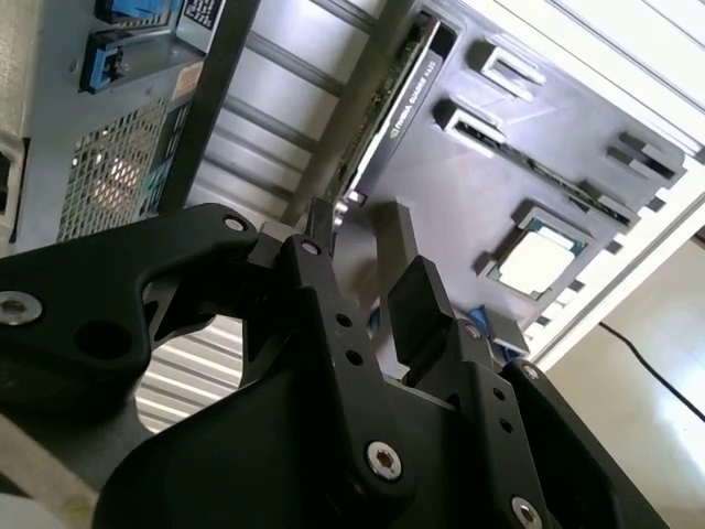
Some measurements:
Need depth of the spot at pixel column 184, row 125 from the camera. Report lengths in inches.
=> 10.1
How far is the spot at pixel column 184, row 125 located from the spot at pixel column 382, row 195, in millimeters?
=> 131
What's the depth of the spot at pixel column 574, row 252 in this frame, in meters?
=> 0.302
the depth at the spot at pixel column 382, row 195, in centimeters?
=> 29.5
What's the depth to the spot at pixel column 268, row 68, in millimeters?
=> 260
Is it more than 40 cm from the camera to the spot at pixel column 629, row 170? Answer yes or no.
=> no
